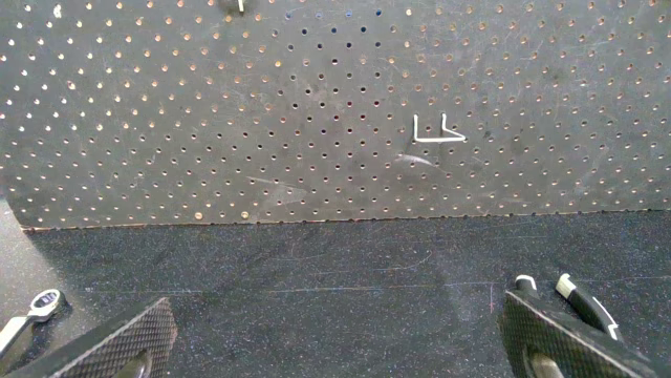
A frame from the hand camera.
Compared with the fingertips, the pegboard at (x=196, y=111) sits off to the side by 14.2 cm left.
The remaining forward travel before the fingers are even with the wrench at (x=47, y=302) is 12.9 cm.
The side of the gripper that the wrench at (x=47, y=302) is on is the left.
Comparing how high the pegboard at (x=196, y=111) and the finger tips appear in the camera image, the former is higher.
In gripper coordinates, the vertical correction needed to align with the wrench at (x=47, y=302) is 14.2 cm down.
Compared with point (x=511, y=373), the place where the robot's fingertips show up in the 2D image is higher.
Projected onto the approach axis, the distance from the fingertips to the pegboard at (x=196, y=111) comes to 24.4 cm.
